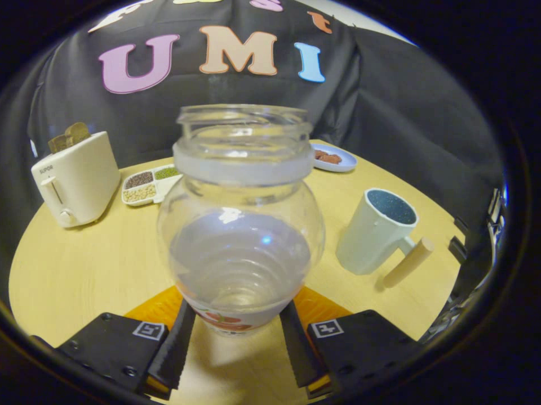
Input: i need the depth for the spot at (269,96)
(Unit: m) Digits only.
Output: 0.654
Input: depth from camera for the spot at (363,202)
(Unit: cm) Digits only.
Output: 19.3
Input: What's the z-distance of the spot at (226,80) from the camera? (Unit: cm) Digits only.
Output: 53.0
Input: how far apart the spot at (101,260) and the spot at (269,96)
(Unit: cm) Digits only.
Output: 81.4
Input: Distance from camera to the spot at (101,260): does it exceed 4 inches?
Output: Yes.
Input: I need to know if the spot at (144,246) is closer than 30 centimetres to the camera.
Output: Yes.
